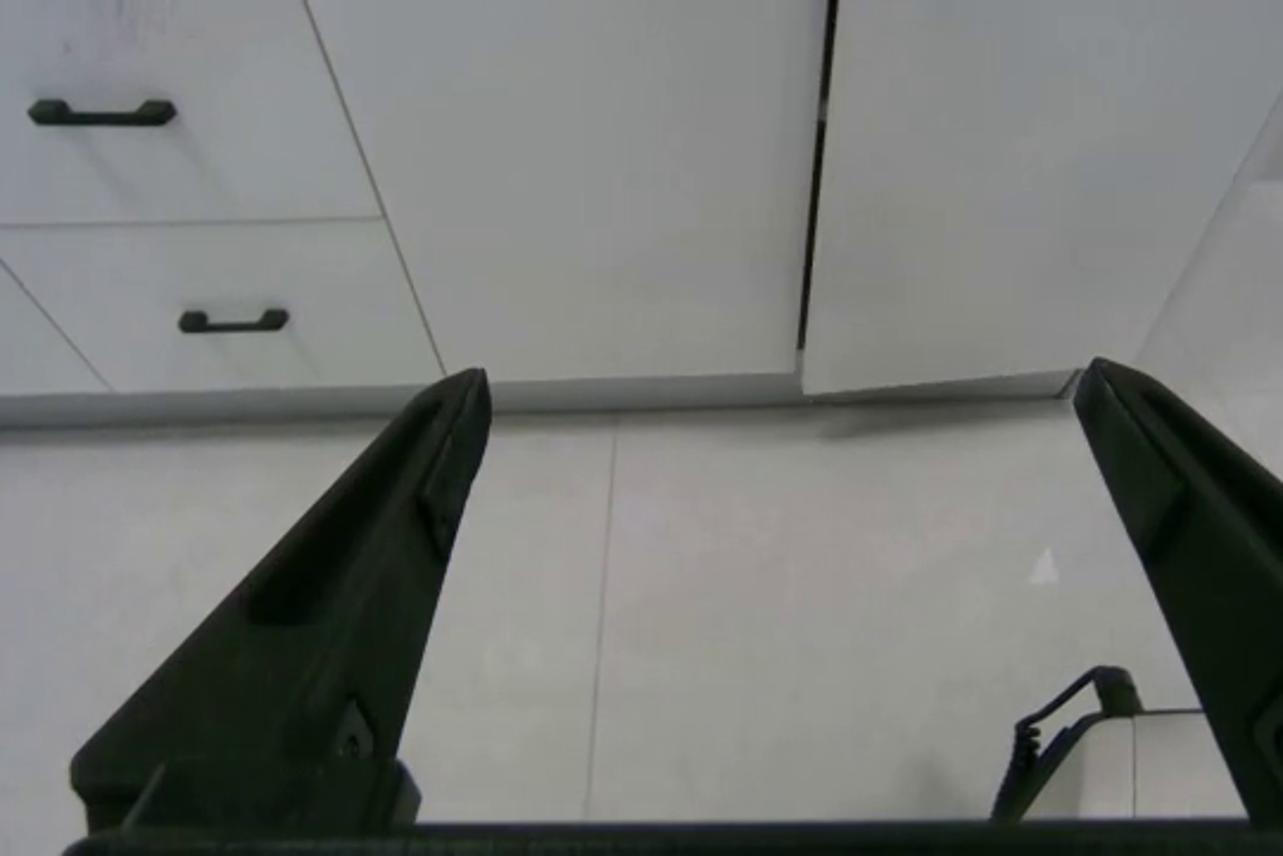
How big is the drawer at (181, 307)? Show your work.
Physical size ~ 36.5 cm
Endpoints: (47, 310), (413, 304)
Size in the image = sqrt((413 - 47)**2 + (310 - 304)**2) = 366 px
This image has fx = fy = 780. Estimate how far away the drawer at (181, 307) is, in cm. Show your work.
Depth = focal length * physical size / size in the image = 780 * 36.5 / 366 = 77.8 cm
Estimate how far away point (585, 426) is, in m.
0.94
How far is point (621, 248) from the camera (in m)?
0.73
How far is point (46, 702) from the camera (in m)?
0.72
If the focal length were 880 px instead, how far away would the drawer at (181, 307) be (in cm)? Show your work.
Depth = focal length * physical size / size in the image = 880 * 36.5 / 366 = 87.8 cm
